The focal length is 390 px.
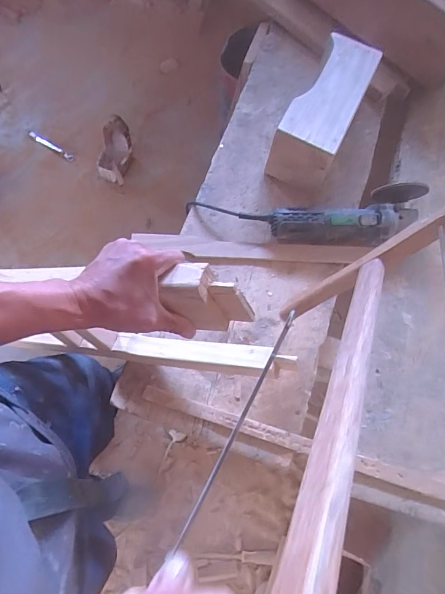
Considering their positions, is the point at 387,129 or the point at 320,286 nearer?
the point at 320,286

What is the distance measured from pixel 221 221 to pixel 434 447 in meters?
0.514

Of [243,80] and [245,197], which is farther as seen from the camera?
[243,80]

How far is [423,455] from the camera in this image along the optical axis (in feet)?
1.981

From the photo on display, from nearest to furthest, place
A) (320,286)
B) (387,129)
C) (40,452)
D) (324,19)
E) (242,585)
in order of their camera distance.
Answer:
(40,452), (320,286), (387,129), (324,19), (242,585)

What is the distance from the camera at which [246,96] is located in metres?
0.856

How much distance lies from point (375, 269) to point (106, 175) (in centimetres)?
135.1

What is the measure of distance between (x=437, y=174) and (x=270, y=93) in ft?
1.292

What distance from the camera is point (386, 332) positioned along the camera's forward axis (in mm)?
678

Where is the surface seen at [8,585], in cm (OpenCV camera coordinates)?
(-13.1, 17.6, 23.9)

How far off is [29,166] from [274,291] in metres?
1.418

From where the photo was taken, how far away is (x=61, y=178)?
5.234ft

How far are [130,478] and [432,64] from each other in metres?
1.328

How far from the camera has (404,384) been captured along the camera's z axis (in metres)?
0.642

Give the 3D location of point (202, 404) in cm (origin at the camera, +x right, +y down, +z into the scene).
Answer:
(-3.1, 16.7, 60.8)

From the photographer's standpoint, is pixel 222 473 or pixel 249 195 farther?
pixel 222 473

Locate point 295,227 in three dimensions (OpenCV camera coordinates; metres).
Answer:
(0.128, -0.122, 0.689)

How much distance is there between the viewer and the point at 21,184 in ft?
5.217

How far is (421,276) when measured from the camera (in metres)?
0.693

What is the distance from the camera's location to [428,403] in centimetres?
63.5

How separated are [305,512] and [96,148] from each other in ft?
5.507

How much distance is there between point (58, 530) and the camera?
1.215ft

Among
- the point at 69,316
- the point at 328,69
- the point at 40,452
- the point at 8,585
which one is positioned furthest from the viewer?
the point at 328,69
